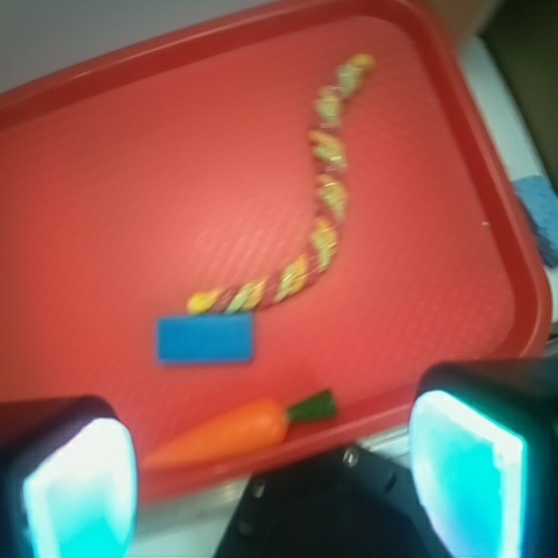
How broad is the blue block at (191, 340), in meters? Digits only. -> 0.03
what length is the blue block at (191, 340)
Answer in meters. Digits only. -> 0.06
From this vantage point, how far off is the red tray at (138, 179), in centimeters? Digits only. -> 27
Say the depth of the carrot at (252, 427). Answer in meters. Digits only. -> 0.23
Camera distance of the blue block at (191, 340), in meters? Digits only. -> 0.24
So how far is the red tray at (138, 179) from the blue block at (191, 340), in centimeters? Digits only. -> 12
